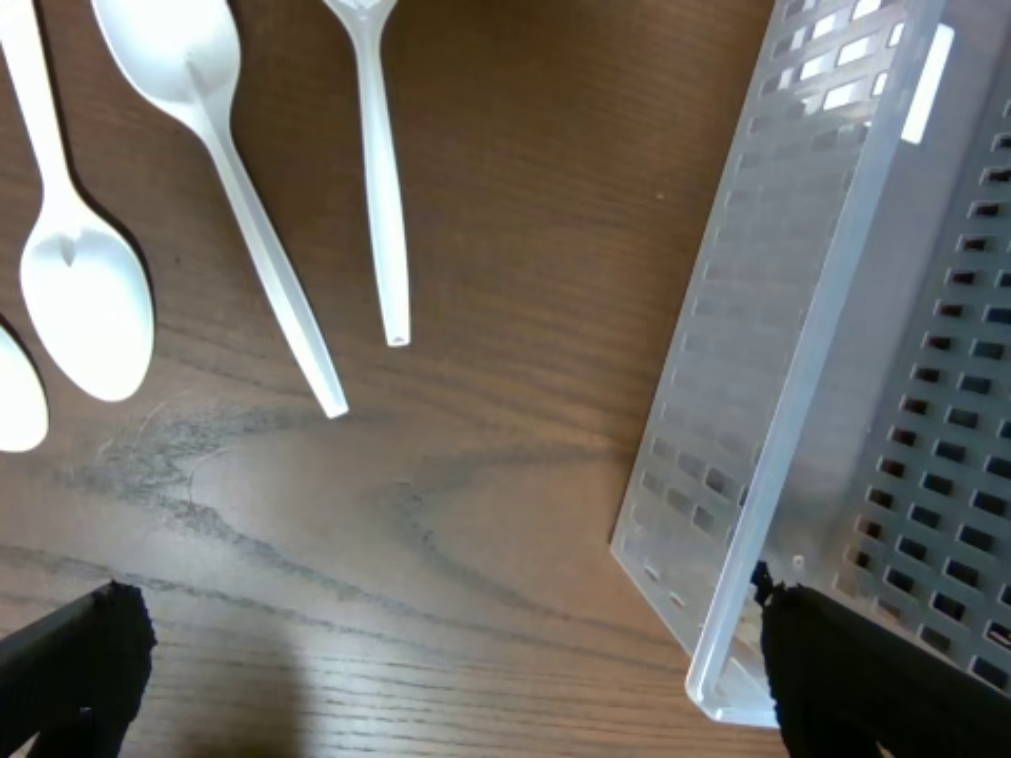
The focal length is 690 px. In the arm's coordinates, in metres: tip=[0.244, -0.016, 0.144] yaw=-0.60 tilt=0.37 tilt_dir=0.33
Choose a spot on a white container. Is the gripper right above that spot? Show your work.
White container: pixel (877, 445)
Going straight down, the gripper lands at: (348, 403)
Error right in the image ≈ 0.222 m
Error up in the image ≈ -0.025 m
Image right, in the arm's axes = (cos(yaw), sin(yaw)) = (cos(-0.60), sin(-0.60)) = (0.825, -0.565)
Image up, in the arm's axes = (-sin(yaw), cos(yaw)) = (0.565, 0.825)
Move = error right × image right + error up × image up = 0.222 × (0.825, -0.565) + (-0.025) × (0.565, 0.825) = (0.169, -0.146) m
Target = tip + move = (0.244, -0.016) + (0.169, -0.146) = (0.413, -0.162) m
Distance to move = √(0.169² + (-0.146)²) = 0.223 m
Lined up (within 0.02 m)? 0.223 ≥ 0.02, so no
